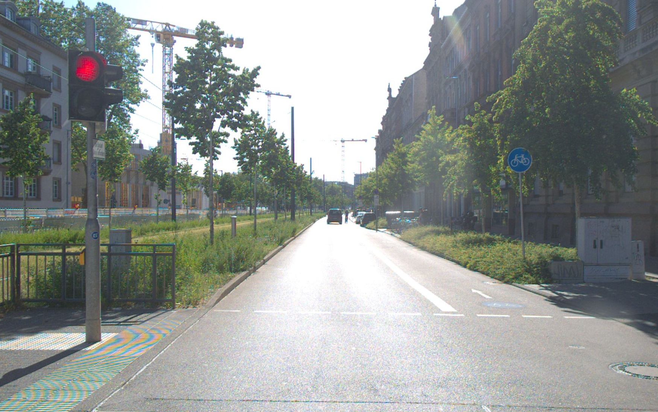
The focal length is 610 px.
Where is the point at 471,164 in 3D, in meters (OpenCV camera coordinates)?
(6.16, -1.70, 26.08)

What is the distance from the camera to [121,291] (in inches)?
402

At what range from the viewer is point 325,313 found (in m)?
9.41

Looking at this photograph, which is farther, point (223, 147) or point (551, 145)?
point (223, 147)

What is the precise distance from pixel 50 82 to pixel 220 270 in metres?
45.3

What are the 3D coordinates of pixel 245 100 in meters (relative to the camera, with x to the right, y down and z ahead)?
(-2.33, -2.79, 16.94)

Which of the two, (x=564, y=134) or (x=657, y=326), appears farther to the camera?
(x=564, y=134)

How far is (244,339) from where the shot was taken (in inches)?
290

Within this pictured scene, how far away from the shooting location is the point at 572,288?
12.6m

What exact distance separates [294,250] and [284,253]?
78.1 inches

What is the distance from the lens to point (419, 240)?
2911 cm

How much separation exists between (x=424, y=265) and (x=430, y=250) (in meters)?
6.96

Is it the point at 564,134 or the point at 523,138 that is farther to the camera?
the point at 523,138

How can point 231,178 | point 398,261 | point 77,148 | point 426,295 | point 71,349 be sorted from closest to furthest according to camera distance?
point 71,349 → point 426,295 → point 398,261 → point 77,148 → point 231,178

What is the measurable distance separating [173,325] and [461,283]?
770 cm

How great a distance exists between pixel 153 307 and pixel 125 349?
293cm

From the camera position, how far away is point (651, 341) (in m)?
7.59

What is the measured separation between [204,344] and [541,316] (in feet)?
17.4

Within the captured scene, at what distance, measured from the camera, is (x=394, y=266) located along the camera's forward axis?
1791cm

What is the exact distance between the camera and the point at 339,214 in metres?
74.5

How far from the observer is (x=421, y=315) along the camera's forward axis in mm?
9280

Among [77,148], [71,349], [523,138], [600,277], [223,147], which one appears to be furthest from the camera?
[77,148]

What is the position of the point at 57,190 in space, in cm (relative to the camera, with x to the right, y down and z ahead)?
(-2474, -136, 5585)
